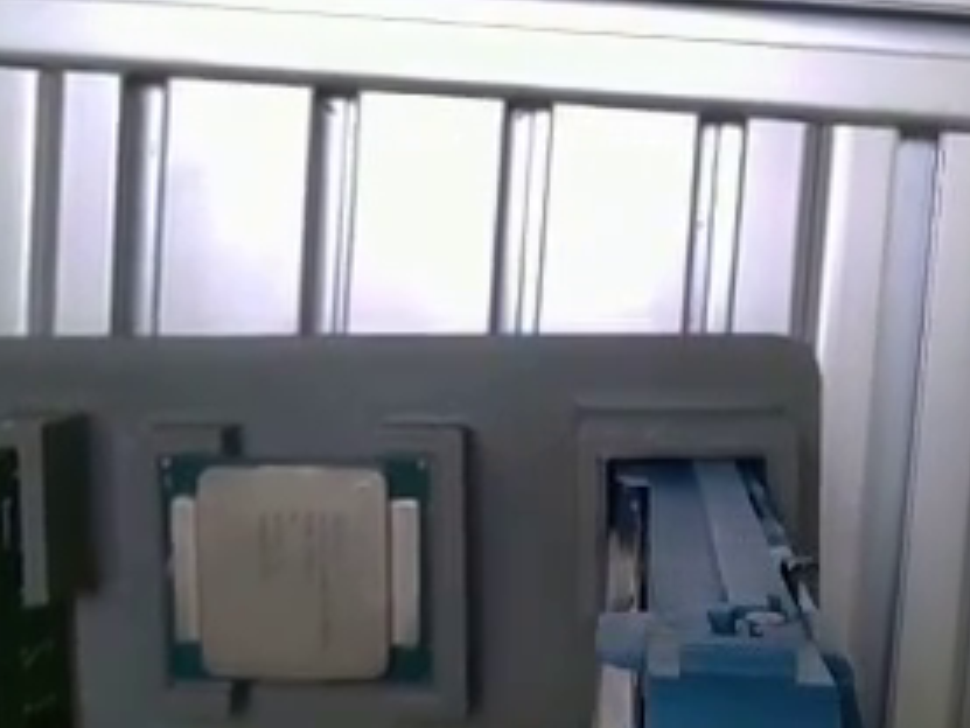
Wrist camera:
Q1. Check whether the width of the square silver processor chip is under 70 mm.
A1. yes

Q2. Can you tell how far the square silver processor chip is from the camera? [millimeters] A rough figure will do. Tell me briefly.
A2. The depth is 273 mm.

